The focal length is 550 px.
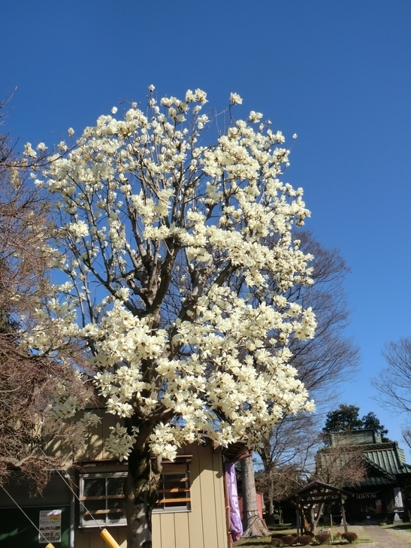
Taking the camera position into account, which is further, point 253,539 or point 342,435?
point 342,435

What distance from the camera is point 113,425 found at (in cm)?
1170

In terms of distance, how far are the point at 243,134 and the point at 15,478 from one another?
8.22m

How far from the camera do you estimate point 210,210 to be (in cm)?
1003

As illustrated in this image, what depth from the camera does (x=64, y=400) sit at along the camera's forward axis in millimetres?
8672

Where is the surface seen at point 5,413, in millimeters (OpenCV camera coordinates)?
(-2600, 1809, 7164)

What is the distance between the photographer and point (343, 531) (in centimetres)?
2084

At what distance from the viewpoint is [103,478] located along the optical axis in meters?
11.4

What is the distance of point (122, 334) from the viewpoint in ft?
25.9

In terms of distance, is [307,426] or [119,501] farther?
[307,426]

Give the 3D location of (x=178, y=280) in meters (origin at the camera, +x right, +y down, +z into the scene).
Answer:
(-0.90, 0.20, 18.34)

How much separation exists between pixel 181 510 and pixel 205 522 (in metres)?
0.55

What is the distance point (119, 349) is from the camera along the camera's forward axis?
7.79 metres

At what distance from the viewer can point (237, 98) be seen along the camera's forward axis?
404 inches

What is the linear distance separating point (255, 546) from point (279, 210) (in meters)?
10.5

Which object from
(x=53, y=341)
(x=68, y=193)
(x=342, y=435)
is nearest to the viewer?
(x=53, y=341)

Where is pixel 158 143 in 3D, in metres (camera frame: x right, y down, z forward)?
(-0.91, -2.55, 10.72)

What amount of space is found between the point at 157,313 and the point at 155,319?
0.14 metres

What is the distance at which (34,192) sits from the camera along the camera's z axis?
886cm

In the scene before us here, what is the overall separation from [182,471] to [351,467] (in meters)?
15.4

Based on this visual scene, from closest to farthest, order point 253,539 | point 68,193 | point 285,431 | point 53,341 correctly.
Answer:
1. point 53,341
2. point 68,193
3. point 253,539
4. point 285,431

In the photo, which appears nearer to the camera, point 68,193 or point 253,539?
point 68,193

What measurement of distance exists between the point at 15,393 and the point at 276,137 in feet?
22.8
